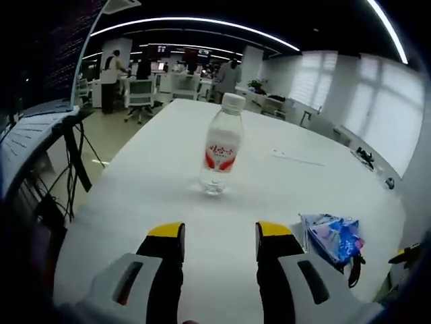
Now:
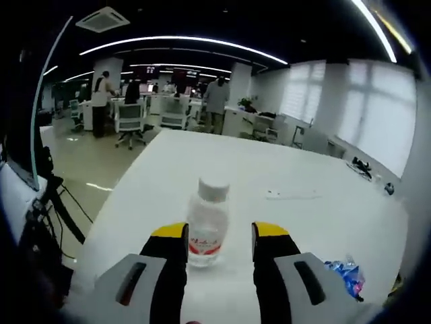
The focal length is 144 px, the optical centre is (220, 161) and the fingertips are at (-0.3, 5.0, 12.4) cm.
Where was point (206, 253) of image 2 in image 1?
[220, 168]
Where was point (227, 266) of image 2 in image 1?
[235, 198]
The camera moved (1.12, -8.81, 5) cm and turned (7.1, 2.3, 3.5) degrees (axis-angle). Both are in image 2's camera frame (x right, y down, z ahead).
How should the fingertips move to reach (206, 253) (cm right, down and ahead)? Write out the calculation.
Match in image 1: (220, 168)
Lens distortion: too large to triangulate
Depth by eye ≈ 16.9 cm
Right of the camera ≈ -1.9 cm
Down from the camera ≈ 12.7 cm
Offset = (right, down, depth) − fingertips = (-1.9, 12.7, 16.9) − (-0.3, 5.0, 12.4) = (-1.6, 7.7, 4.5) cm
Would closing now pinch that exact spot? no
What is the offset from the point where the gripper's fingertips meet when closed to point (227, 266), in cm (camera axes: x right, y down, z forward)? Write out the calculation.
Match in image 1: (235, 198)
Lens distortion: too large to triangulate
Depth by eye ≈ 21.4 cm
Right of the camera ≈ 1.3 cm
Down from the camera ≈ 19.5 cm
Offset = (right, down, depth) − fingertips = (1.3, 19.5, 21.4) − (-0.3, 5.0, 12.4) = (1.6, 14.5, 9.0) cm
Would closing now pinch that exact spot? no
